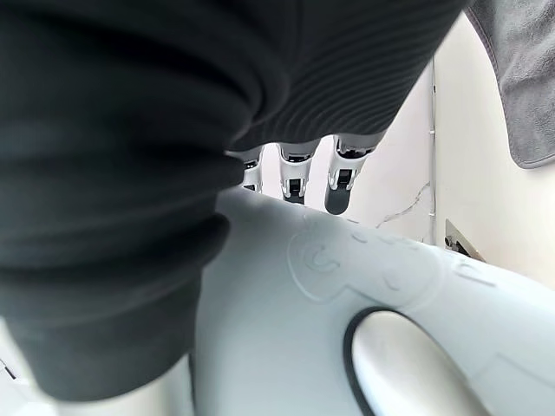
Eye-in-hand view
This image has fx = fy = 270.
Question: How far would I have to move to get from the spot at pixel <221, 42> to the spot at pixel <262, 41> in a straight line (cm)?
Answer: roughly 0.9 centimetres

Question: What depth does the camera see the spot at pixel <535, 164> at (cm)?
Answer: roughly 31.7 centimetres

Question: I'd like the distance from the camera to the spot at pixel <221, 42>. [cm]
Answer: roughly 5.0 centimetres

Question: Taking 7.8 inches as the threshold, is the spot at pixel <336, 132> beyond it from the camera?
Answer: nope

